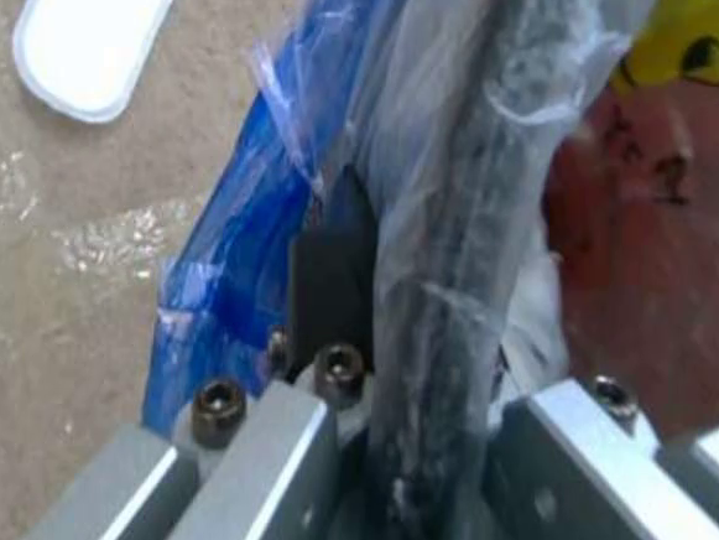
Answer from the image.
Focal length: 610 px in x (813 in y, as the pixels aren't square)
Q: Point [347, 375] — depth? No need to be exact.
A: I'd estimate 10 centimeters.
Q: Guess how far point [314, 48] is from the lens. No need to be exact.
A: Roughly 15 centimeters.
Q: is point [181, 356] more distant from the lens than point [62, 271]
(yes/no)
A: No.
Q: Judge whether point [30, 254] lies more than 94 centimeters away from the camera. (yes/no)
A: No.
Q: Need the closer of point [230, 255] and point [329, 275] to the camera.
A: Point [329, 275] is closest.
